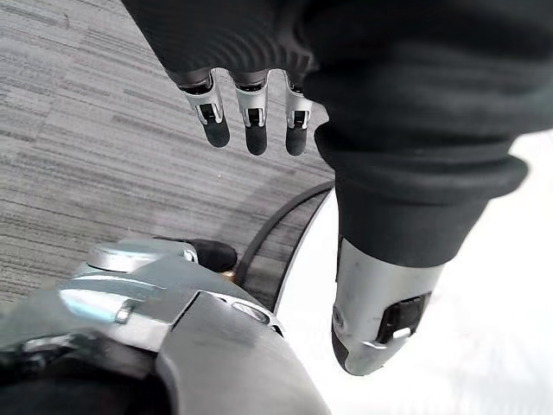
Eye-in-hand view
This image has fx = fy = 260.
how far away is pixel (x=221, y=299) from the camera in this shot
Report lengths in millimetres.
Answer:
148
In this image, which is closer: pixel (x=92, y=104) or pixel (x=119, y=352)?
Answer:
pixel (x=119, y=352)
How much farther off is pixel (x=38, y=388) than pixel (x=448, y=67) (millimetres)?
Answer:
32
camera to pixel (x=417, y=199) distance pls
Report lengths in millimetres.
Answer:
58
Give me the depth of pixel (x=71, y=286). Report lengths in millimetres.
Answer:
111
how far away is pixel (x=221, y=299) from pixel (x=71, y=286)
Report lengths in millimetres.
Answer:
69
